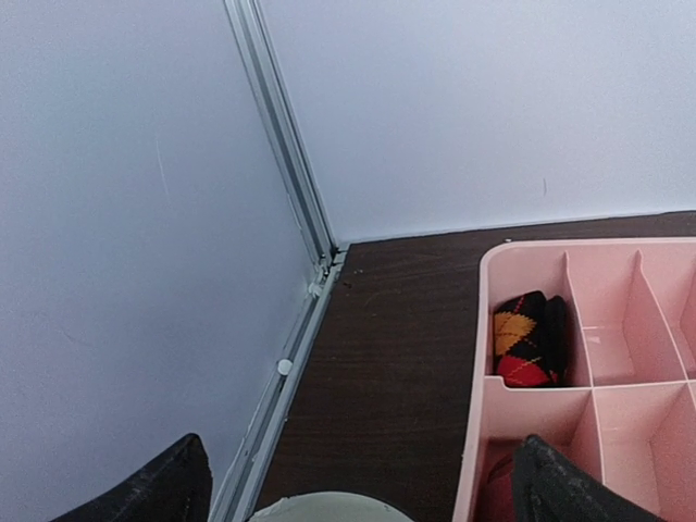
How far back from the lens is the spot at <110, 380>, in mm?
Answer:
190 mm
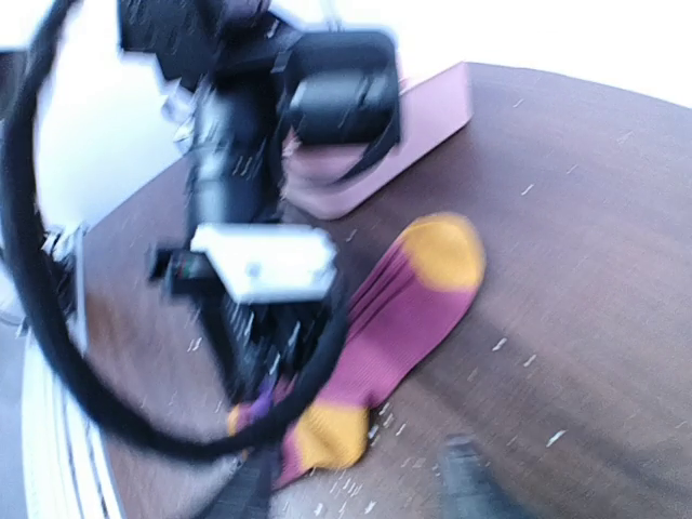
How far back from the lens is the spot at <75, 177>, in mm?
Answer:
569 mm
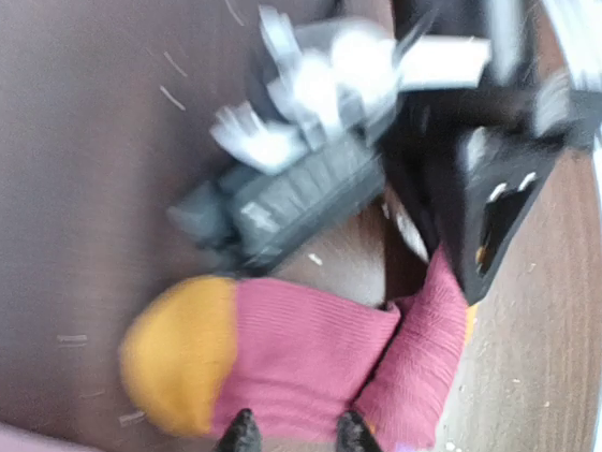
How far back from the lens is the spot at <284, 325>, in mm?
Answer:
155 mm
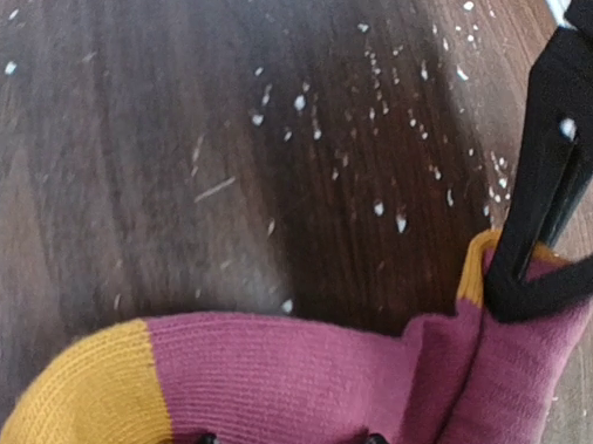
How far back from the lens is the spot at <74, 7>, in mm?
Answer:
100 mm
